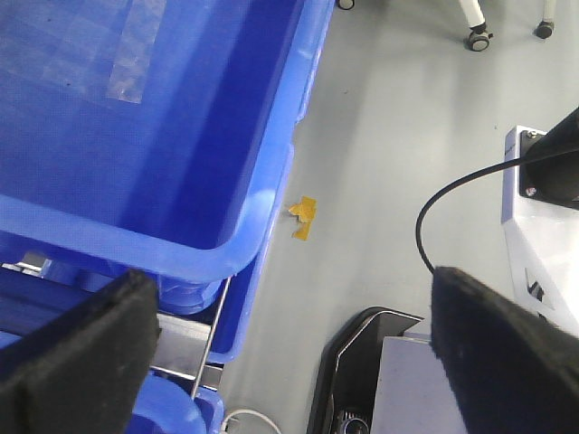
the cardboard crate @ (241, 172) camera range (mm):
not in view
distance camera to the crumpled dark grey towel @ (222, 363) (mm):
not found
pixel of the blue crate:
(181, 136)
which nearer point (313, 179) or point (142, 248):
point (142, 248)
point (434, 413) range from camera (mm):
730
